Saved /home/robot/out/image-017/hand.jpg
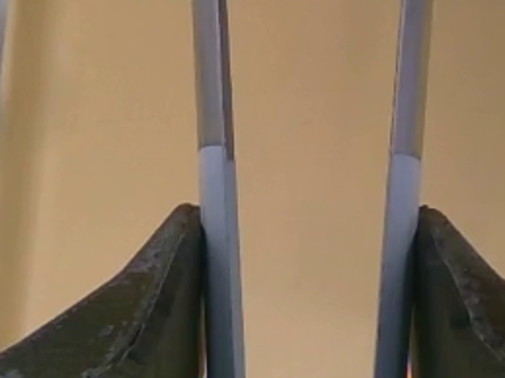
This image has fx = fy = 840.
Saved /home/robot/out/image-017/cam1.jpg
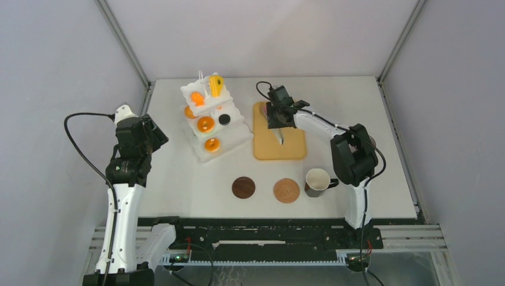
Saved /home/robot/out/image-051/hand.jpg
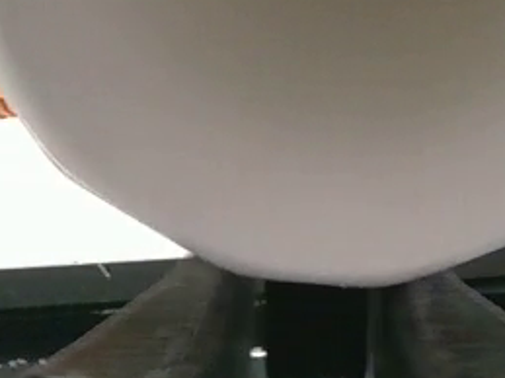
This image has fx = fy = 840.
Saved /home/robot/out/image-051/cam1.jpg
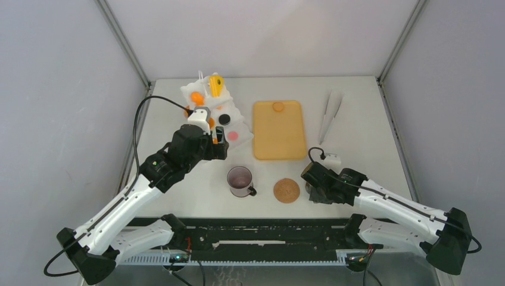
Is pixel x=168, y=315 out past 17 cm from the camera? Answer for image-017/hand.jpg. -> No
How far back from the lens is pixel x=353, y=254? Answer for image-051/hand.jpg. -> 9.6 cm
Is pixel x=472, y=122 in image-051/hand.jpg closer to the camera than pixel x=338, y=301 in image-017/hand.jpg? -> Yes
